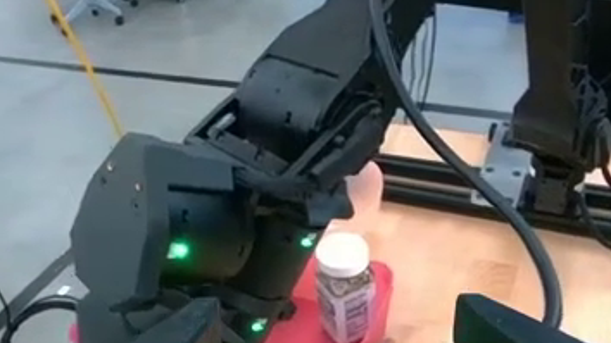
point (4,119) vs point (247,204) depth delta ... 2.67 metres
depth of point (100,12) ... 4.16 metres
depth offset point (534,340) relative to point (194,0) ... -4.06 metres
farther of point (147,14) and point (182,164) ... point (147,14)
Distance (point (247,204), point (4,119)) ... 3.12 metres
